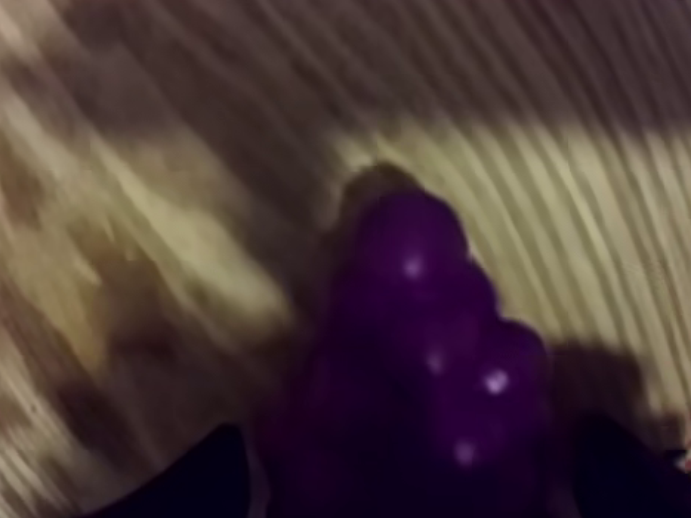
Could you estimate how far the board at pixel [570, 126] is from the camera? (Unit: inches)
5 in
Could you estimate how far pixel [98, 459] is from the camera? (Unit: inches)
7 in
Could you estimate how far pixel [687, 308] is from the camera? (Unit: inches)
5 in
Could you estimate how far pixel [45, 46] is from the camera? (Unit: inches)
5 in
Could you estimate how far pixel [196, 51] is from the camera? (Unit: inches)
5 in
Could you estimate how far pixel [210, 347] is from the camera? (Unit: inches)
6 in
